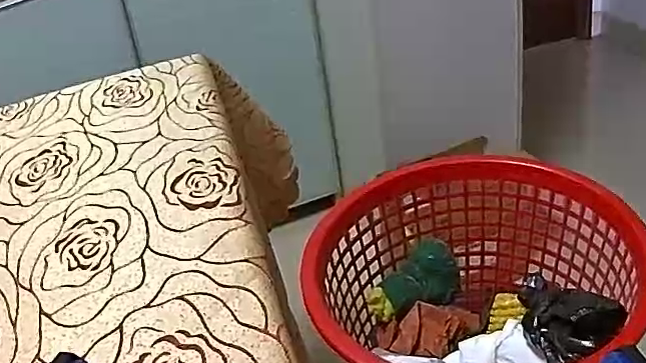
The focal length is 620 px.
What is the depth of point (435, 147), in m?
1.216
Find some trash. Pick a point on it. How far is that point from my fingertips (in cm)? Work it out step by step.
Where the fingertips would meet: at (352, 357), depth: about 12.9 cm
Trash: at (427, 278), depth: about 42.1 cm
Ahead = object depth - fingertip depth = 42.1 - 12.9 = 29.2 cm
Right of the fingertips: about 5.4 cm
Down from the fingertips: about 2.6 cm
Distance = sqrt(ahead^2 + right^2 + down^2) = sqrt(29.2^2 + 5.4^2 + 2.6^2) = 29.8 cm
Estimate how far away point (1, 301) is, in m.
0.343
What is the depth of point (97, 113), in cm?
57.0
